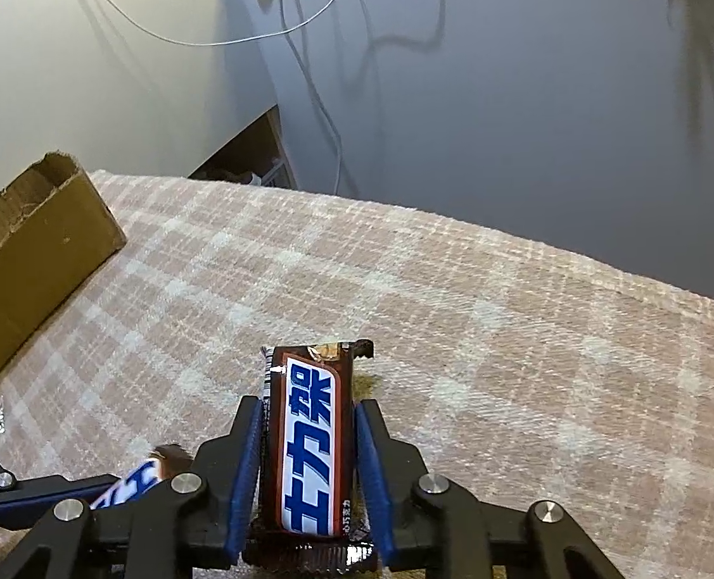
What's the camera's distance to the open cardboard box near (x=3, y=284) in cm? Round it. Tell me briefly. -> Its depth is about 16 centimetres.
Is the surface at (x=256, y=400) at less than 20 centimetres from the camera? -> yep
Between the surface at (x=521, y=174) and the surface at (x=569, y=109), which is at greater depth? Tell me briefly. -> The surface at (x=521, y=174), it's more distant.
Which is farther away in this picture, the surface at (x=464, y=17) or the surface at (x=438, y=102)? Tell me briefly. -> The surface at (x=438, y=102) is more distant.
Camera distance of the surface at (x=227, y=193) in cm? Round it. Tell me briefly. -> About 25 centimetres from the camera.
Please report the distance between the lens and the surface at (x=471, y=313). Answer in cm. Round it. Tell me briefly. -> Approximately 15 centimetres.
